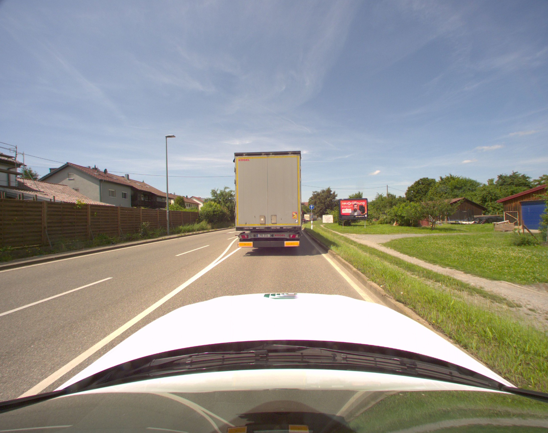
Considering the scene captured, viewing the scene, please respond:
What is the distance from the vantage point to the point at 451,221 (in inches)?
1318

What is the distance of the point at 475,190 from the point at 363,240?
50616 mm

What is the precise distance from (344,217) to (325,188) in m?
24.0

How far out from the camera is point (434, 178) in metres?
62.7

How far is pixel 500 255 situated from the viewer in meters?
8.28

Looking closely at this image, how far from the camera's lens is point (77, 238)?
31.7 ft

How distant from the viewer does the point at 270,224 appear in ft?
25.8

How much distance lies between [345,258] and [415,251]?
19.3 ft

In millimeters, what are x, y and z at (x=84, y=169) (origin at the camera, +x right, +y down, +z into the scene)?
(-30435, -7081, 32205)

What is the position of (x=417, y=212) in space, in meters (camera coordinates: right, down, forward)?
(16.24, -0.30, 23.80)

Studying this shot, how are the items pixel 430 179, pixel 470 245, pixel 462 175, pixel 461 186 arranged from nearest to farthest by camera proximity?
pixel 470 245
pixel 461 186
pixel 462 175
pixel 430 179

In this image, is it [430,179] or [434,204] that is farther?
[430,179]

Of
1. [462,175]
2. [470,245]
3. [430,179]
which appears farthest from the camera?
[430,179]

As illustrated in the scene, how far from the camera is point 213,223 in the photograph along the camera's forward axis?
2553cm

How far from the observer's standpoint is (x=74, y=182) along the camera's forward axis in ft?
102

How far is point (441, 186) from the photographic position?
52.1m

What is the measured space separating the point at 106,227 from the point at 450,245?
19.1 metres

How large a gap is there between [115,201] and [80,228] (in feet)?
99.4

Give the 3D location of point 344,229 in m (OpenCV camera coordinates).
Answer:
(8.59, 1.79, 26.21)

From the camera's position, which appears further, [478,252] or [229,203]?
[229,203]

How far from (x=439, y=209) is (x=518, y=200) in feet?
32.6

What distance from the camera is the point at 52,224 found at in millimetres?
8694

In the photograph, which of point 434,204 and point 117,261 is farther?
point 434,204
